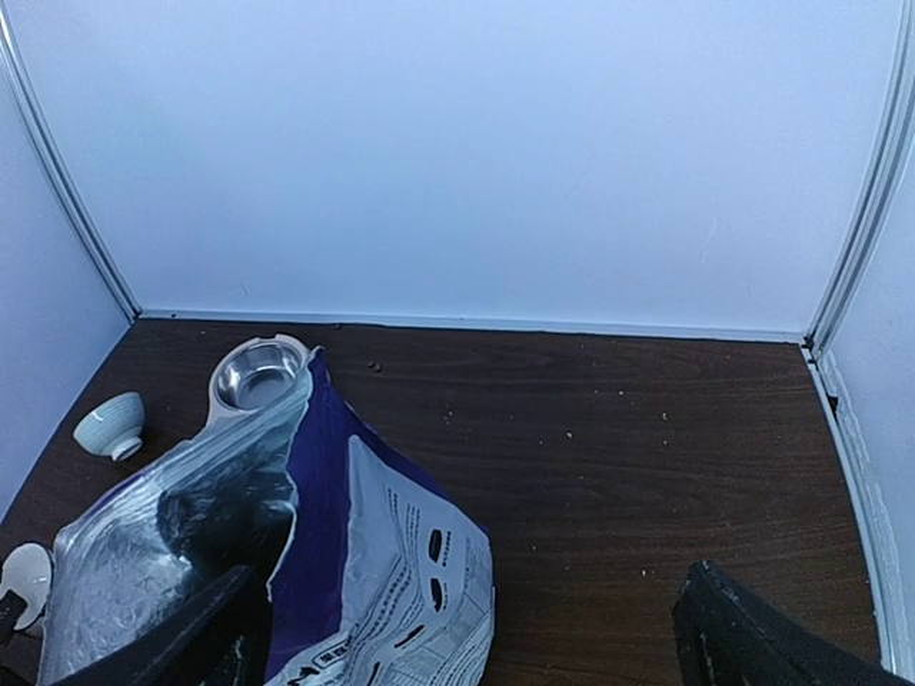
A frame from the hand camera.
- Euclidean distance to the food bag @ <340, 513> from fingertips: 9.0 cm.
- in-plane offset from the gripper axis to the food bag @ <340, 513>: 4.8 cm to the left, 3.9 cm down.
